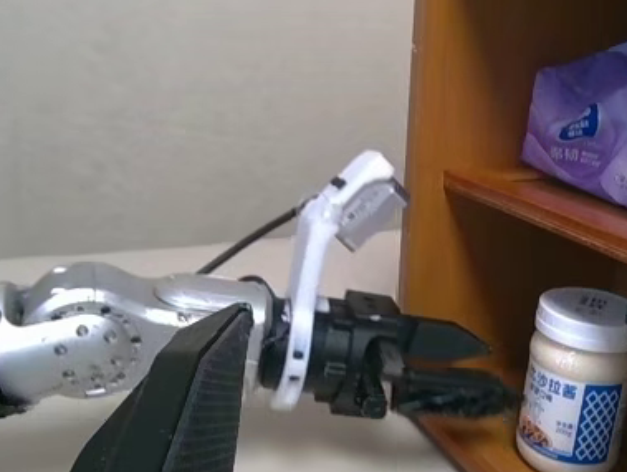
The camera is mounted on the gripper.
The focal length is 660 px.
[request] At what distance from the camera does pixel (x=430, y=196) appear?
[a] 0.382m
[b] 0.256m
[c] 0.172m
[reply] [a] 0.382m
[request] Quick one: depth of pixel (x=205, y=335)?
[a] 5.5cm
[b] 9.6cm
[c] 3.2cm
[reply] [b] 9.6cm
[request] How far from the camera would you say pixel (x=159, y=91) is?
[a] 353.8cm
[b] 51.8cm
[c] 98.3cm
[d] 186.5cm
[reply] [c] 98.3cm
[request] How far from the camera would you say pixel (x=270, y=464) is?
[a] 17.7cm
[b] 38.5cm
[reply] [b] 38.5cm
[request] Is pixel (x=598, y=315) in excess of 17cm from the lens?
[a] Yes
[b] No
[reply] [a] Yes
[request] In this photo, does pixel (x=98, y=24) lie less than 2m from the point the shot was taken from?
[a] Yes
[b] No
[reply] [a] Yes
